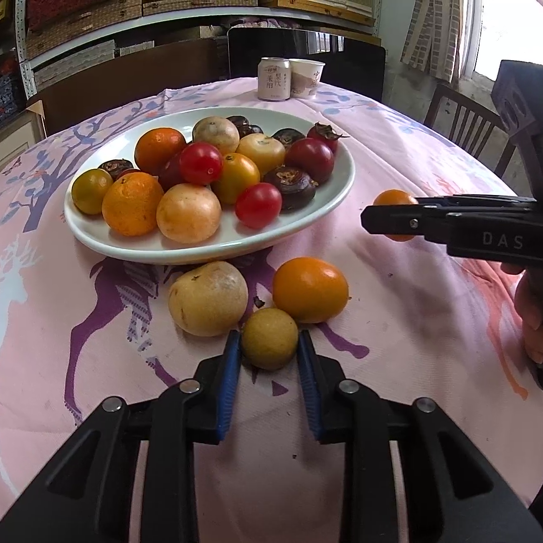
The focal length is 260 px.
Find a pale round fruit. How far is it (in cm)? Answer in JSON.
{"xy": [207, 298], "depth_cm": 11.4}
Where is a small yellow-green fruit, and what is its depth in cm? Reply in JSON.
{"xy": [269, 344], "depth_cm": 11.0}
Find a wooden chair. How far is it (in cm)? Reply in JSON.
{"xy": [464, 125], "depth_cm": 58.6}
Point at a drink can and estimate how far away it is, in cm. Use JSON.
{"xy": [274, 78], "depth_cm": 37.7}
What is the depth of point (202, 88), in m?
0.474
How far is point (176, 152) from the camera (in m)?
0.177
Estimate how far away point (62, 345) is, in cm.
12.2
